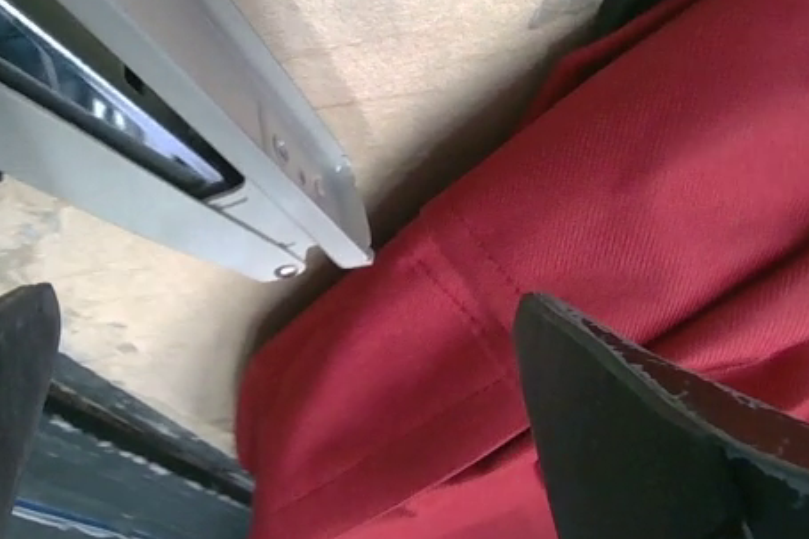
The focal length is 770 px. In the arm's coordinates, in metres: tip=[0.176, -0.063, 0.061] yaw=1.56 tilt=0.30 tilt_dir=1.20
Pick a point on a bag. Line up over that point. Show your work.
Bag: at (804, 134)
Where the gripper would land: (252, 185)
Error right in the image ~ 0.119 m
Error up in the image ~ 0.004 m
Image right, in the arm's axes = (cos(yaw), sin(yaw)) = (cos(1.56), sin(1.56)) = (0.011, 1.000)
Image up, in the arm's axes = (-sin(yaw), cos(yaw)) = (-1.000, 0.011)
Move = error right * image right + error up * image up = 0.119 * (0.011, 1.000) + 0.004 * (-1.000, 0.011) = (-0.003, 0.119) m
New position = tip + move = (0.176, -0.063) + (-0.003, 0.119) = (0.173, 0.056) m
Distance to move = sqrt((-0.003)**2 + 0.119**2) = 0.119 m
Already lined up (within 0.02 m)? 0.119 >= 0.02, so no
